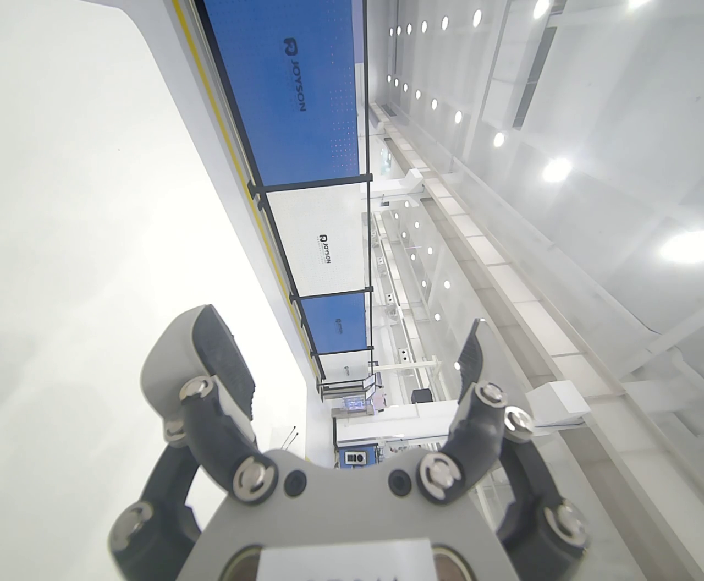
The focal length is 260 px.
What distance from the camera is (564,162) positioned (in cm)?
307.1

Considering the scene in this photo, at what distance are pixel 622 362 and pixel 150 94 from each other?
4114 millimetres

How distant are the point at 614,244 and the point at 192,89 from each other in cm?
401.6

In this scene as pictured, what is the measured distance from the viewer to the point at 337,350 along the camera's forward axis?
11.336ft

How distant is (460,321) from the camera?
5053mm

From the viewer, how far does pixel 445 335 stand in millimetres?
5551

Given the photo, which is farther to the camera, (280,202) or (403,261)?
(403,261)

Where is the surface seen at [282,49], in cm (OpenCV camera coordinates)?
(-38.8, -151.2, 142.8)

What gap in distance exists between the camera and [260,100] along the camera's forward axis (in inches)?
62.14

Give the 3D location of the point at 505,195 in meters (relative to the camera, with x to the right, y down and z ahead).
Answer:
(2.593, -1.855, 4.077)

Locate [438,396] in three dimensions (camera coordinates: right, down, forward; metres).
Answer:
(1.932, 1.934, 5.360)

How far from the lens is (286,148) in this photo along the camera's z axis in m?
1.760

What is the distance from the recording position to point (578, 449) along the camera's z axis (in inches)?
116.78

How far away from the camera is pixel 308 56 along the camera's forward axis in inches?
57.17

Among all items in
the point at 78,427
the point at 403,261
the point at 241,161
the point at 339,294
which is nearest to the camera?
the point at 78,427

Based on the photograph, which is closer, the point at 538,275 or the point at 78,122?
the point at 78,122

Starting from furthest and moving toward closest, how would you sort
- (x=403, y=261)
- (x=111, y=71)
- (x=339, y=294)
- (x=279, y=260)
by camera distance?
(x=403, y=261), (x=339, y=294), (x=279, y=260), (x=111, y=71)

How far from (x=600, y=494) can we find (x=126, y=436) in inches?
174.44

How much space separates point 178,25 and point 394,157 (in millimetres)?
6686

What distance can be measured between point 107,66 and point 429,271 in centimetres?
618.9

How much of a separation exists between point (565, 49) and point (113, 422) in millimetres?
5072

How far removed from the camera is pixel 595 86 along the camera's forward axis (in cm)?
260.5
